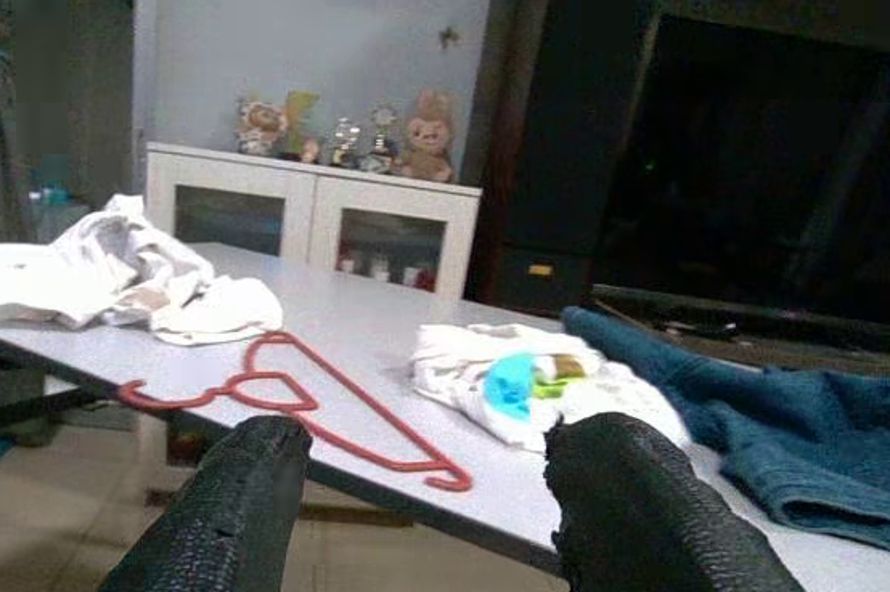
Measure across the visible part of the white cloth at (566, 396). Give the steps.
Real size ≈ 23.9 cm
Edges: (412, 363), (682, 422)
Apparent size = √((682 − 412)² + (422 − 363)²) = 276 px
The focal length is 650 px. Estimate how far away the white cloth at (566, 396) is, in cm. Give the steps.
Depth = focal length × real size / apparent size = 650 × 23.9 / 276 = 56.3 cm
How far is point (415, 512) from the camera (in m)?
0.403
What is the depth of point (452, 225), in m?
1.561
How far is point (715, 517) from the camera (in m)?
0.070
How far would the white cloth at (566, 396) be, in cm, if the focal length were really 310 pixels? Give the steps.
Depth = focal length × real size / apparent size = 310 × 23.9 / 276 = 26.8 cm
